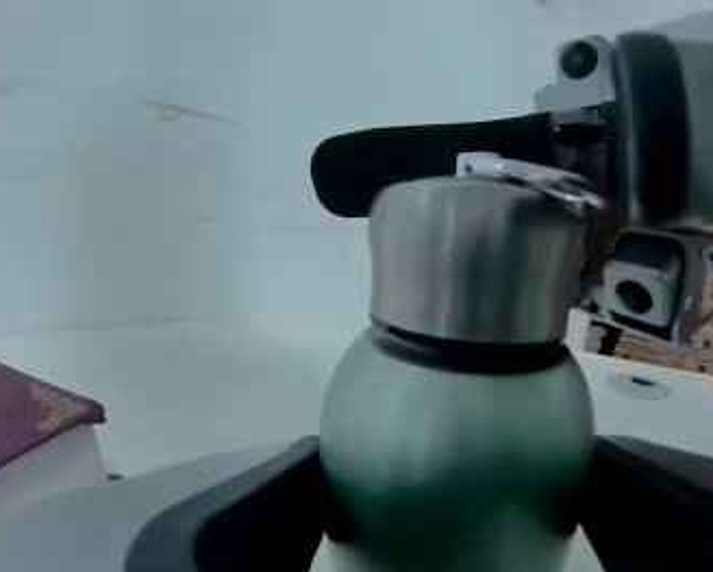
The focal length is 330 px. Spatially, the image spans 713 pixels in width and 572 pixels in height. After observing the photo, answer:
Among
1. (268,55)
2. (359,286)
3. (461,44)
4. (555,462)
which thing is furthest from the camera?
(461,44)

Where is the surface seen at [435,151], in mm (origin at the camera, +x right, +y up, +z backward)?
(26, 48, -108)

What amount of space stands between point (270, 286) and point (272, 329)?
4.13 inches

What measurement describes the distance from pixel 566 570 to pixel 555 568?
2.9 centimetres

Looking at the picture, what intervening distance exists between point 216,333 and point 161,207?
183mm

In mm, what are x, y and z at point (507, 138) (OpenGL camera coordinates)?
(56, 58, -111)

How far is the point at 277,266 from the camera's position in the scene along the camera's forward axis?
1.818 feet

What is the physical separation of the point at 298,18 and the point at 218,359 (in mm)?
554

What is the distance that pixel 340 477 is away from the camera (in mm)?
92

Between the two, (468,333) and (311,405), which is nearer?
(468,333)

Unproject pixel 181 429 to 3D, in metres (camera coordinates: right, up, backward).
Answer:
(-0.121, -0.094, -0.213)

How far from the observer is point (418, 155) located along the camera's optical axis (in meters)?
0.106

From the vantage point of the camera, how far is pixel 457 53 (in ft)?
2.511

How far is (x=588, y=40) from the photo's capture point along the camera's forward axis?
96mm

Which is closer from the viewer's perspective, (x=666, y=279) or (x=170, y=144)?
(x=666, y=279)

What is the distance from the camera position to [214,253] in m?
0.489

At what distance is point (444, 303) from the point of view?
0.078 metres

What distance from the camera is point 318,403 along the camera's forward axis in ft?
0.851

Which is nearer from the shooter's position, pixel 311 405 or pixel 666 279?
pixel 666 279

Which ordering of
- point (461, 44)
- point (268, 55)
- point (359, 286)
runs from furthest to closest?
1. point (461, 44)
2. point (359, 286)
3. point (268, 55)

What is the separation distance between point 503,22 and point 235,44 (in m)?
0.992

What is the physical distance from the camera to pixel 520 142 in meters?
0.111

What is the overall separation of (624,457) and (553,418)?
3.0 cm
